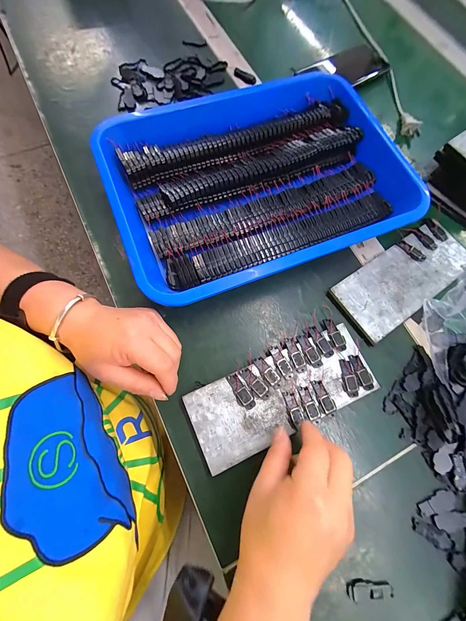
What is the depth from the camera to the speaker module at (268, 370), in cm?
28.1
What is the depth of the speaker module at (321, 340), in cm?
29.6
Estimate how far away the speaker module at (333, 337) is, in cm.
30.1
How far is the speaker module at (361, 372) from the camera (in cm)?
29.1
